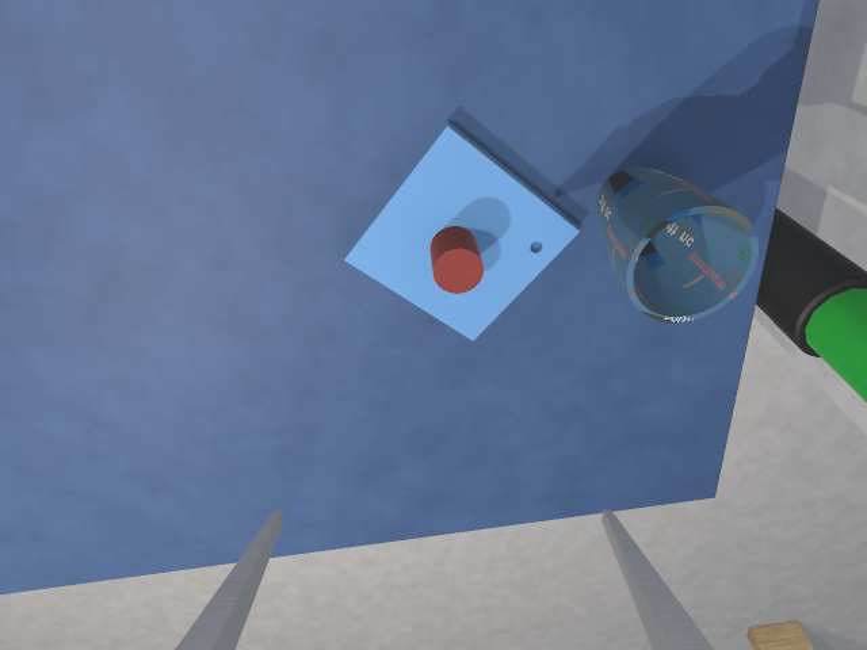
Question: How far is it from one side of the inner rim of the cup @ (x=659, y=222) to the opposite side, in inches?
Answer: approximately 3 inches

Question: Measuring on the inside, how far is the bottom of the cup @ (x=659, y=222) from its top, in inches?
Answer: approximately 5 inches

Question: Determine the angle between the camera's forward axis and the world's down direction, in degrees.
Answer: approximately 34 deg

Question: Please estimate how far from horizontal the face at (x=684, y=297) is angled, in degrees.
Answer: approximately 87 deg

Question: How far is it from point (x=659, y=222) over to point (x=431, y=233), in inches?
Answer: approximately 7 inches

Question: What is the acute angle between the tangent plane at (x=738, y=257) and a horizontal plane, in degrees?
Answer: approximately 88 deg

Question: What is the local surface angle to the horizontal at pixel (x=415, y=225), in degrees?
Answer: approximately 0 deg

